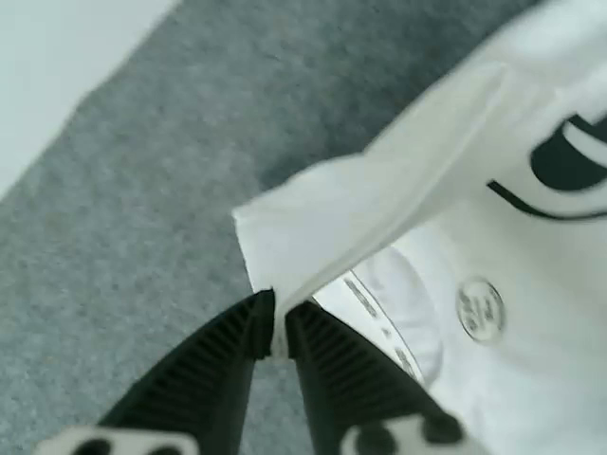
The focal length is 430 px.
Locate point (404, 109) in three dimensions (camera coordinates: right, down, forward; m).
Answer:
(0.058, -0.066, 0.239)

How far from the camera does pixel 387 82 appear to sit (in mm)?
243

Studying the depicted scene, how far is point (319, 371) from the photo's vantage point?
9.8 cm

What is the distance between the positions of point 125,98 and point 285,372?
222 mm

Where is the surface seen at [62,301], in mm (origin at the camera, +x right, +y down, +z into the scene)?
(-181, 56, 325)

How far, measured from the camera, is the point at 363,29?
249 millimetres

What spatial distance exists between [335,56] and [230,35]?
0.075 metres

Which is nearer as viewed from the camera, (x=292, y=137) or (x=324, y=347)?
(x=324, y=347)

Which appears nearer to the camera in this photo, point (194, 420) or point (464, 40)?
point (194, 420)

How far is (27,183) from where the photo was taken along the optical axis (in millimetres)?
342

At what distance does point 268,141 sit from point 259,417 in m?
0.171

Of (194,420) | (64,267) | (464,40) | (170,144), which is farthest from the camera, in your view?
(64,267)

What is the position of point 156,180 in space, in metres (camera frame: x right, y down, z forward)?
(-0.101, -0.033, 0.298)

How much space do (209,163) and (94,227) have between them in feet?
0.347

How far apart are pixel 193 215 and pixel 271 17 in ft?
0.448

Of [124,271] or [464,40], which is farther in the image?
[124,271]

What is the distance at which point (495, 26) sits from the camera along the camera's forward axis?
0.737 feet

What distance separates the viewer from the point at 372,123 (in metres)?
0.245

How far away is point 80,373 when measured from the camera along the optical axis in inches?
12.49

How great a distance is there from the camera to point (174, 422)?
0.267 feet

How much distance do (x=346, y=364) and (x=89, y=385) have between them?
0.934 feet

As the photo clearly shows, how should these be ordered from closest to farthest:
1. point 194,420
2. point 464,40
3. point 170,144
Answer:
1. point 194,420
2. point 464,40
3. point 170,144

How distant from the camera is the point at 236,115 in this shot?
27.7 cm
